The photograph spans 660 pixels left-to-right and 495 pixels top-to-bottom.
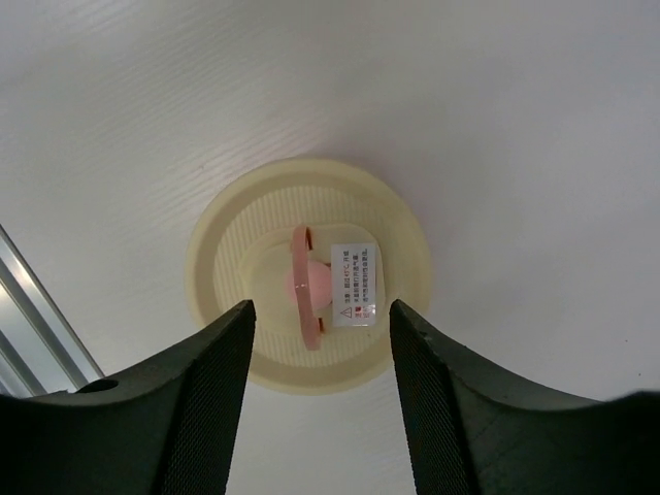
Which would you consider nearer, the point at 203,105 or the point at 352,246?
the point at 352,246

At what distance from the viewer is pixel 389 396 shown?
0.277 meters

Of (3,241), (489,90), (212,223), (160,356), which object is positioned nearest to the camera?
(160,356)

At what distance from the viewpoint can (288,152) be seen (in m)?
0.236

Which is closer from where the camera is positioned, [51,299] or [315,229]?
[315,229]

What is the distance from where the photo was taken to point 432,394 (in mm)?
88

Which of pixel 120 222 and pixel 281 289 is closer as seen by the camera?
pixel 281 289

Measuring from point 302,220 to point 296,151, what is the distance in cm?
6.8

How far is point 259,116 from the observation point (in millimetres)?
231

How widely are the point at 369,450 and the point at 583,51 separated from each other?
286 millimetres

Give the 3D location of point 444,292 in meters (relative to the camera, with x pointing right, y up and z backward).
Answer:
(0.073, -0.026, -0.258)

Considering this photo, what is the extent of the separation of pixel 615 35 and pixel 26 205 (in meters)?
0.356

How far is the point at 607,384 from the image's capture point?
0.275 metres

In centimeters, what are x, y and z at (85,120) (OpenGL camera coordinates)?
(-14.2, 7.6, -23.1)

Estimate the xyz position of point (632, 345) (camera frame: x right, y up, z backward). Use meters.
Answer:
(0.203, -0.064, -0.268)

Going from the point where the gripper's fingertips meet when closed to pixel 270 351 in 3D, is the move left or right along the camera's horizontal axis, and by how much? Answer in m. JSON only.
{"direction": "left", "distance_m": 0.026}

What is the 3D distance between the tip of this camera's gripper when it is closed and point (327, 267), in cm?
3.8

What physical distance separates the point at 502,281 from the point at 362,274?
0.119 m

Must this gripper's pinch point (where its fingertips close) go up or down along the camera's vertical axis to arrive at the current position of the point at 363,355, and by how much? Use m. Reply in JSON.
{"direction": "down", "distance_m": 0.031}

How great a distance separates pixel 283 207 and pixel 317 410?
0.162 metres

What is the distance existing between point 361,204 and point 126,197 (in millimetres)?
150

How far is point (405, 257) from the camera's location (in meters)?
0.187

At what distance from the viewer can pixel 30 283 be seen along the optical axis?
255 millimetres

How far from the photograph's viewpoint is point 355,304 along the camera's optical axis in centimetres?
18.9

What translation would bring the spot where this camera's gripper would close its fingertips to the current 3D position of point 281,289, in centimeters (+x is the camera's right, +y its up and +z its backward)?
(-1.9, 0.2, -4.0)

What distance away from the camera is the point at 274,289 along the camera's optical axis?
18.9 centimetres

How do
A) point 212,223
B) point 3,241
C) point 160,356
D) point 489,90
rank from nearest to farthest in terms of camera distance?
point 160,356, point 212,223, point 489,90, point 3,241
